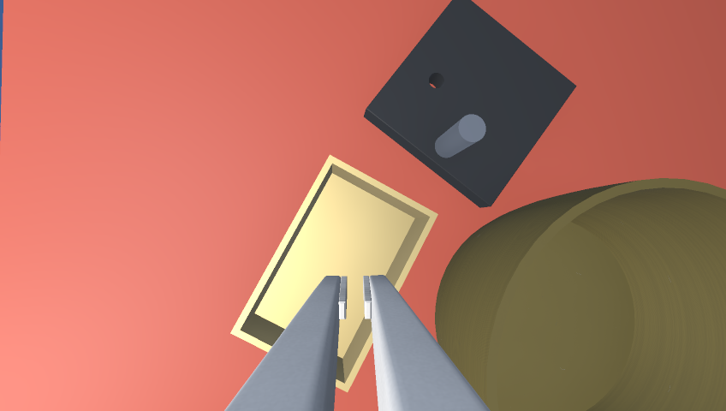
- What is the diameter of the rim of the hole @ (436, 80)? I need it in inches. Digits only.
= 0.5
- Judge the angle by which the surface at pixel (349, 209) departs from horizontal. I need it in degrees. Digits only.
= 0
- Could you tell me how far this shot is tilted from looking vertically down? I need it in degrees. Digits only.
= 7
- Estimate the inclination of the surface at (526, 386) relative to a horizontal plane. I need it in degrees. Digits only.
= 0
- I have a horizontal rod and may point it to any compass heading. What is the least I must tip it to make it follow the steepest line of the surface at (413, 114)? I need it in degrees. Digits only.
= 0
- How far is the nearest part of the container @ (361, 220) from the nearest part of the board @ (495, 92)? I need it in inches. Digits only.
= 1.3
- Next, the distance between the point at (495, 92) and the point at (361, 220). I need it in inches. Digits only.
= 5.3
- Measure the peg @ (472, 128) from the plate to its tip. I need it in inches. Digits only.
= 1.7
